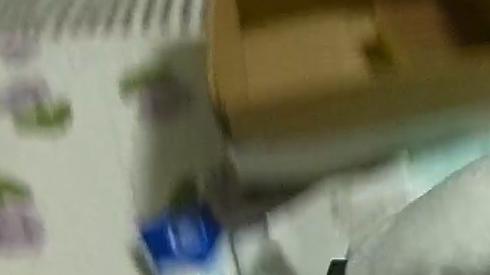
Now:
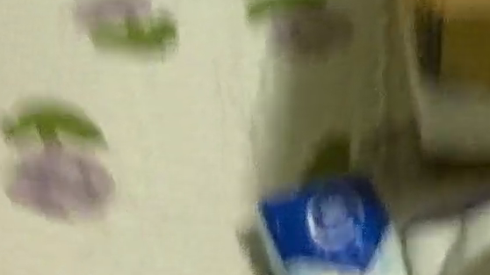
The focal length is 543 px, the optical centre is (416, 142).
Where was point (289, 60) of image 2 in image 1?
[151, 124]
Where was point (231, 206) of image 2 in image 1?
[122, 231]
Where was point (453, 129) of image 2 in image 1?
[253, 169]
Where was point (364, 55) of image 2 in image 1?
[204, 116]
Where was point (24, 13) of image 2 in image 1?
out of view
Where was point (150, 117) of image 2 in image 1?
[62, 178]
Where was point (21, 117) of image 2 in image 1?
out of view
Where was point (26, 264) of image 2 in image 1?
out of view
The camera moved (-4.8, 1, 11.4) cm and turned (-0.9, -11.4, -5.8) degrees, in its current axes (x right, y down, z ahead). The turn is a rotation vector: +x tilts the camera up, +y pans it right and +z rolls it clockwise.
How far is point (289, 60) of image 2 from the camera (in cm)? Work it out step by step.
In image 1: (151, 124)
Lens distortion: too large to triangulate
Estimated depth ≈ 28.1 cm
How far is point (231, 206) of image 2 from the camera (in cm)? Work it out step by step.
In image 1: (122, 231)
Lens distortion: too large to triangulate
Estimated depth ≈ 22.0 cm
